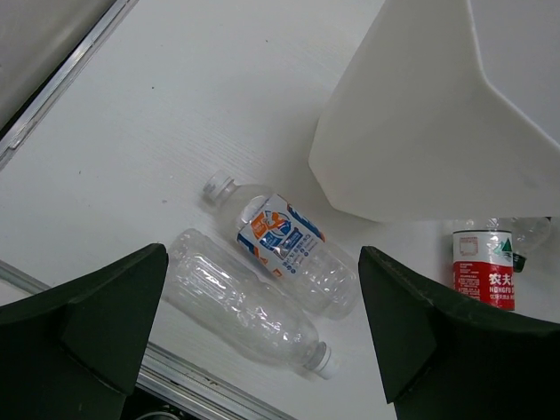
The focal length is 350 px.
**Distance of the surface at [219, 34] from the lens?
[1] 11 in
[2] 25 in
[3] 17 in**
3

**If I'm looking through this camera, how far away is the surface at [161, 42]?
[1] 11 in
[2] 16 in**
2

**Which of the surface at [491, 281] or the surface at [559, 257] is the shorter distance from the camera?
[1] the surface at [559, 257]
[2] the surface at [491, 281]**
2

